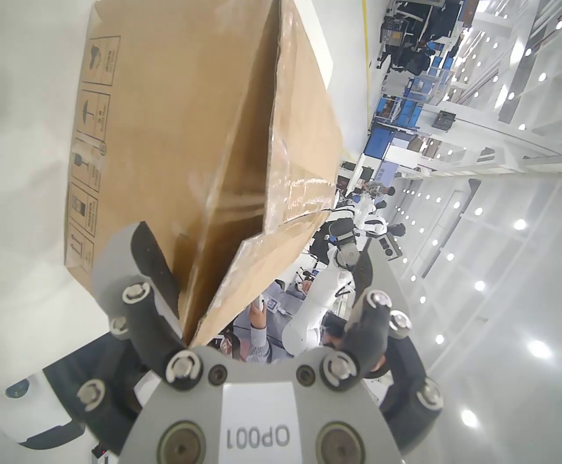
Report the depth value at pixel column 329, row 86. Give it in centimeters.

Approximately 243.1 centimeters

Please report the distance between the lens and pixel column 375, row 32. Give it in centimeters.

Approximately 316.1 centimeters

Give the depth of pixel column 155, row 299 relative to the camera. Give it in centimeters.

Approximately 7.6 centimeters

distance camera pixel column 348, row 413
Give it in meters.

Approximately 0.057 meters

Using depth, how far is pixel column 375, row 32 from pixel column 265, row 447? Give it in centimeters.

Approximately 480.7 centimeters

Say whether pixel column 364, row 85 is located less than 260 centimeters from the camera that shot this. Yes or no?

No

